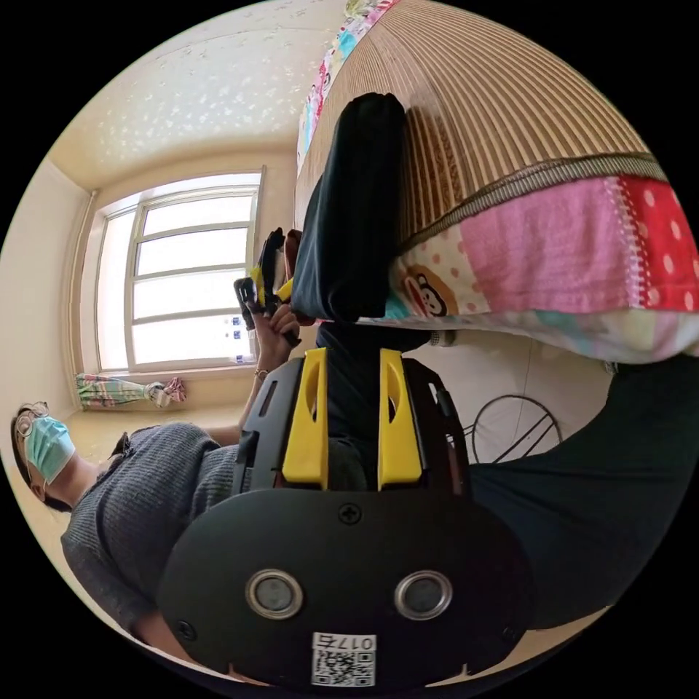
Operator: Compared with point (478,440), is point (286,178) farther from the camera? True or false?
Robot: true
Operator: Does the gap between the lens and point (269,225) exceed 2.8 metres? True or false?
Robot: false
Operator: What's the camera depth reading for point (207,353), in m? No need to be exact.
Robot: 1.9
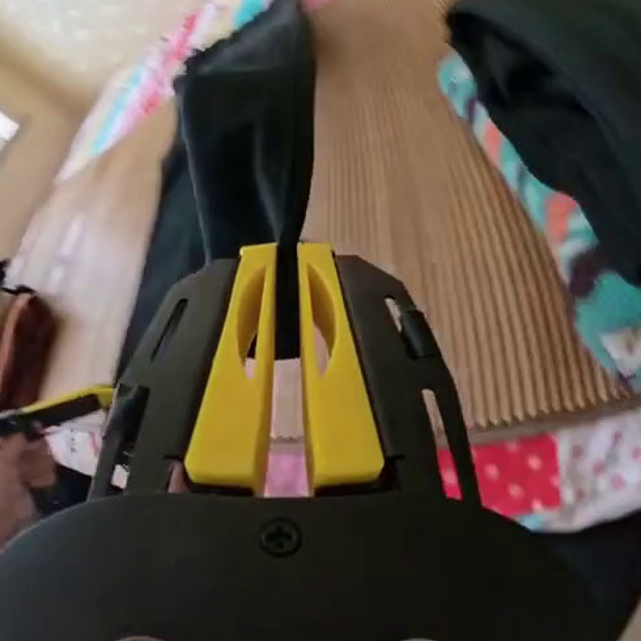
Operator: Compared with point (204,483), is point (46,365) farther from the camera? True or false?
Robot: true
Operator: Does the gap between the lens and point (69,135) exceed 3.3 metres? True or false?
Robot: false
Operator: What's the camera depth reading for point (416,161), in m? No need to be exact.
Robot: 0.4
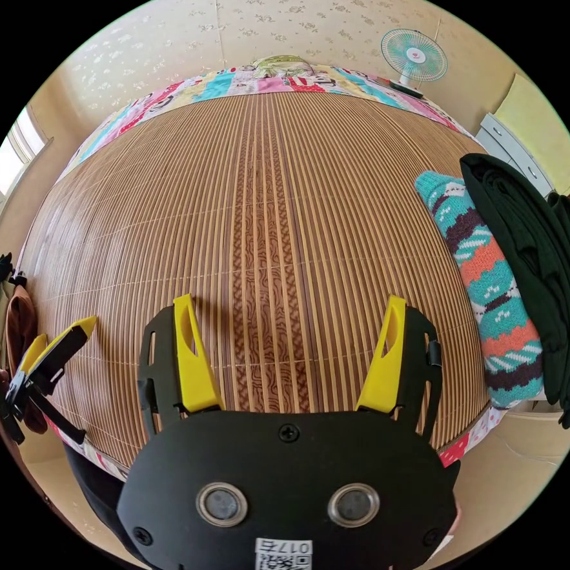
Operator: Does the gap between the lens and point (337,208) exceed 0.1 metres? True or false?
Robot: true
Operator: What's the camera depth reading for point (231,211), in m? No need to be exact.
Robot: 0.2
